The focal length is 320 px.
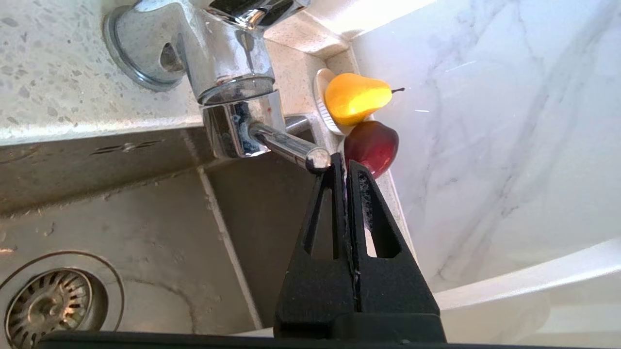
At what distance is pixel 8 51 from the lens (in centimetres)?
14.9

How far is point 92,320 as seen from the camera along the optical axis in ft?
1.053

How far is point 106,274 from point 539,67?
61.9 cm

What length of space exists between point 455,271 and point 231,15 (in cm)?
51.4

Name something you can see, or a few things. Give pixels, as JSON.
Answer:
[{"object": "faucet lever", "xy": [291, 148]}]

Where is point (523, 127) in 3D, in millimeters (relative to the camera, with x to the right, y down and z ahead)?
(311, -75, 463)

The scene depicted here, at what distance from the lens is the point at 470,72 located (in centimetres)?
48.1

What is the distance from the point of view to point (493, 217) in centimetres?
49.8

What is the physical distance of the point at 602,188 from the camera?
1.416 ft

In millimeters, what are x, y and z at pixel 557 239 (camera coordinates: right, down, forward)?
(363, 90, 465)

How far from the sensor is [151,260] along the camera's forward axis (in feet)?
1.298

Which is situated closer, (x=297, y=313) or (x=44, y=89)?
(x=297, y=313)

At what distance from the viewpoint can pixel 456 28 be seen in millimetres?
481

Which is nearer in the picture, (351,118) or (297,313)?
(297,313)

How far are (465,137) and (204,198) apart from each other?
426 millimetres

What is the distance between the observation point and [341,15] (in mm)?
407

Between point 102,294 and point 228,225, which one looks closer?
point 102,294

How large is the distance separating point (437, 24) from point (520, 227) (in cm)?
34.1
